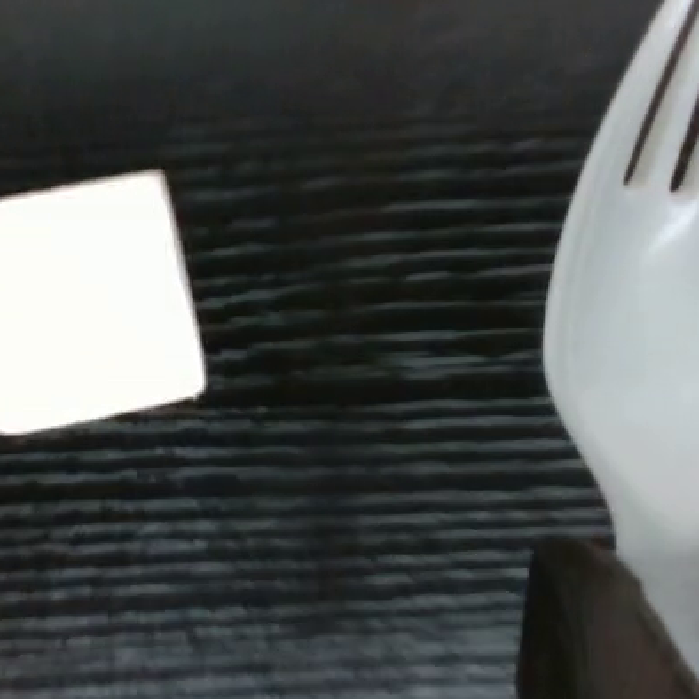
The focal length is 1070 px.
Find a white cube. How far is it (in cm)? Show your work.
Position in the image: (73, 302)
Opposite edges: (52, 189), (100, 420)
Span in the image = √((100 - 52)² + (420 - 189)²) = 236 px
Actual span ≈ 3.9 cm
Depth = focal length × actual span / span in the image = 1070 × 3.9 / 236 = 17.7 cm
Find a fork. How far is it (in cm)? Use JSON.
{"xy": [667, 323], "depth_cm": 12.1}
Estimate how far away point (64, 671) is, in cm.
21.3
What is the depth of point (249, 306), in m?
0.21
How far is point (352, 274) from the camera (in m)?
0.21
